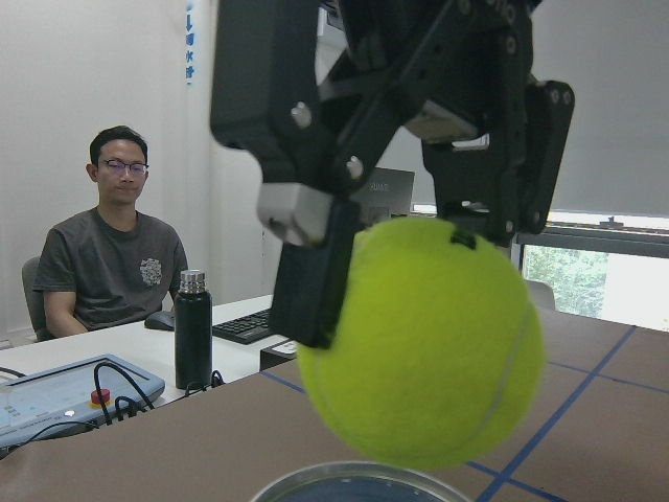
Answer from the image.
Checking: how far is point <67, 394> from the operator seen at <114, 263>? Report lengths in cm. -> 83.0 centimetres
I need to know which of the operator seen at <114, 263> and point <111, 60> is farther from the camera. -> point <111, 60>
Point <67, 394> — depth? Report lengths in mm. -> 835 millimetres
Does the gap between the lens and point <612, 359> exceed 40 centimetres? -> yes
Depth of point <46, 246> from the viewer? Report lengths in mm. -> 1518 millimetres
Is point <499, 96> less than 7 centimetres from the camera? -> no
